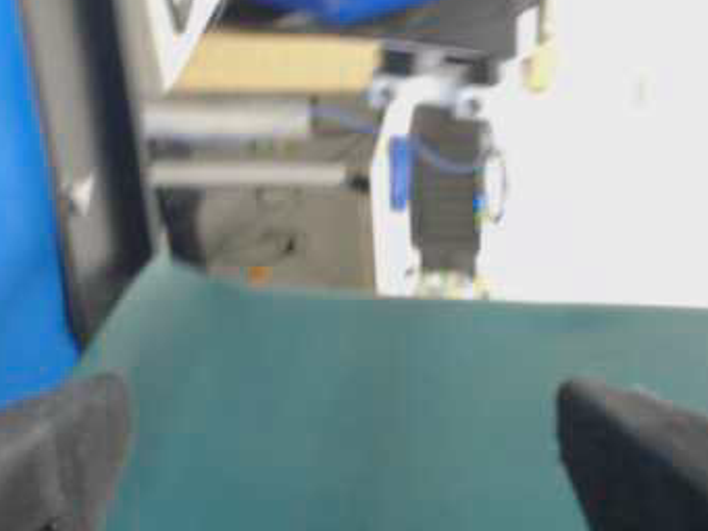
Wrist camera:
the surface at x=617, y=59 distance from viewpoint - 3.44 m
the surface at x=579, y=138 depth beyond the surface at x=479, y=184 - 0.79 m
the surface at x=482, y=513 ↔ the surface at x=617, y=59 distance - 2.80 m
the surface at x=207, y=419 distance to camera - 0.87 m
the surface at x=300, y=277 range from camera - 3.63 m
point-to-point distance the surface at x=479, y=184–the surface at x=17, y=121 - 1.94 m
